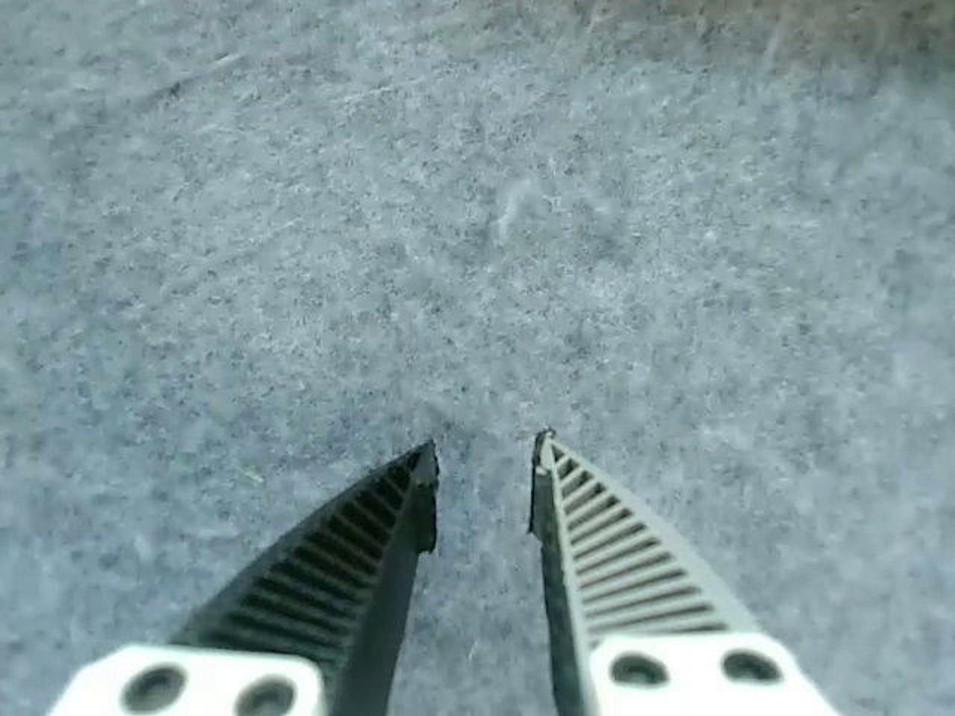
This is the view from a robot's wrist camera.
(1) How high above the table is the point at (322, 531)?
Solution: Approx. 36 mm
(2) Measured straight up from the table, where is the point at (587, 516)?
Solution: Approx. 31 mm
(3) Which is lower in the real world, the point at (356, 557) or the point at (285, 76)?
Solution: The point at (285, 76)
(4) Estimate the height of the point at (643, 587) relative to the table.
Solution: Approx. 45 mm
